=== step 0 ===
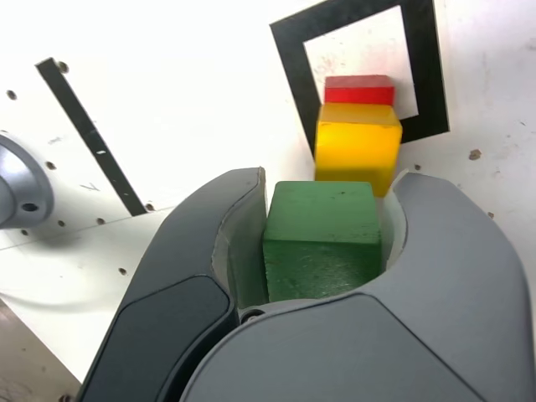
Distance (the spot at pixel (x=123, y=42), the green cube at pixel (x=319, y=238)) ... 223 mm
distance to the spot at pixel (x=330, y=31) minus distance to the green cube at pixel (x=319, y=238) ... 105 mm
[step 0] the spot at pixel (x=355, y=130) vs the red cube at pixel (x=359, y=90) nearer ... The spot at pixel (x=355, y=130)
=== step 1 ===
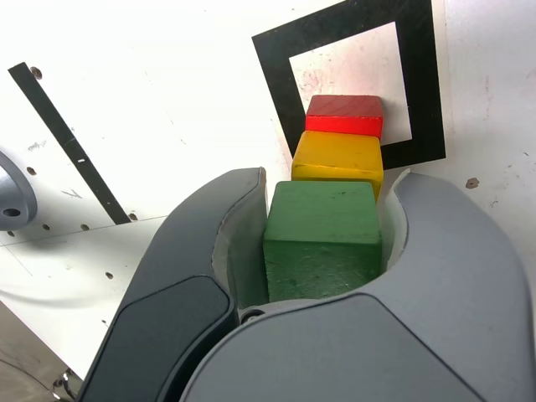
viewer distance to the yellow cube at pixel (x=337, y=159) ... 150 mm
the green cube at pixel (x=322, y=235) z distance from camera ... 106 mm
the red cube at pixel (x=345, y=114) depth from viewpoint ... 170 mm
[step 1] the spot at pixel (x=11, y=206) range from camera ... 309 mm
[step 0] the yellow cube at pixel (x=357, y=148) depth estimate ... 162 mm
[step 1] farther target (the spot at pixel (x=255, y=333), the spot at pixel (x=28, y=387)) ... The spot at pixel (x=28, y=387)
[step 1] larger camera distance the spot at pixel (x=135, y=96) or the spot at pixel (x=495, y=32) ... The spot at pixel (x=135, y=96)
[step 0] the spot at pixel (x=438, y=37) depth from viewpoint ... 200 mm
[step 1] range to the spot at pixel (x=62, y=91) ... 246 mm
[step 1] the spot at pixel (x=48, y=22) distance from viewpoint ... 219 mm
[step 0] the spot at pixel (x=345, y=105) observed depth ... 184 mm
